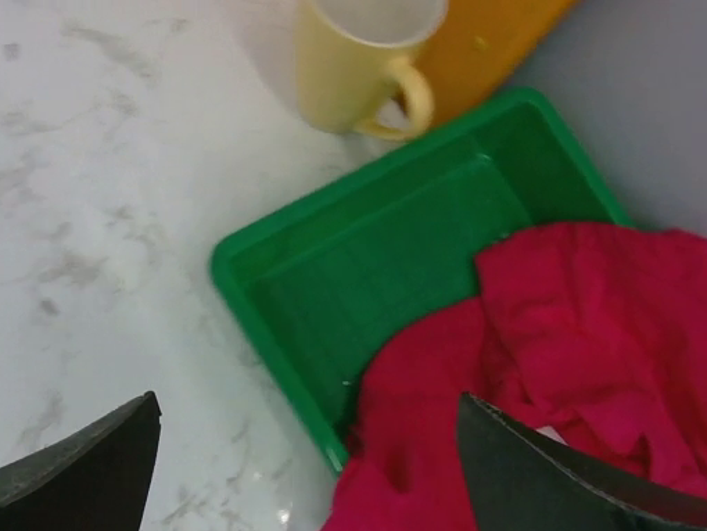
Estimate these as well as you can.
Measured against the claw, the red cloth at 599,336 lies right.
Ignoring sideways offset, the red cloth at 599,336 is ahead of the fingertips along the gripper's axis by 14.4 centimeters.
